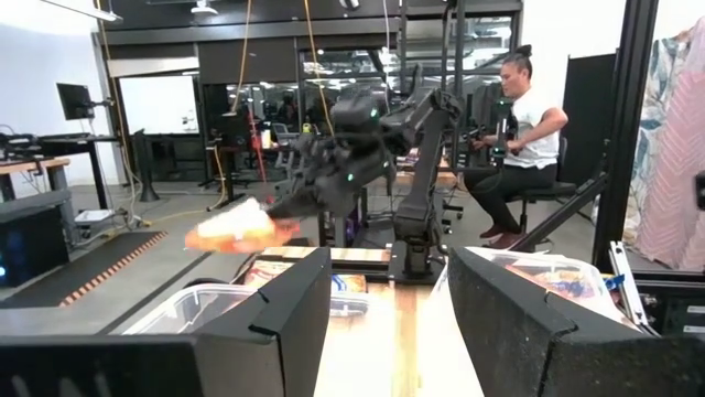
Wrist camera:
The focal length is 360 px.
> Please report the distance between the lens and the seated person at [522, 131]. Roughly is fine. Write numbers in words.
ninety-six inches
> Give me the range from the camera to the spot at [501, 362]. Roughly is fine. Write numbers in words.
three inches
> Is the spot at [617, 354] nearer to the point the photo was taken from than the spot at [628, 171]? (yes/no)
yes
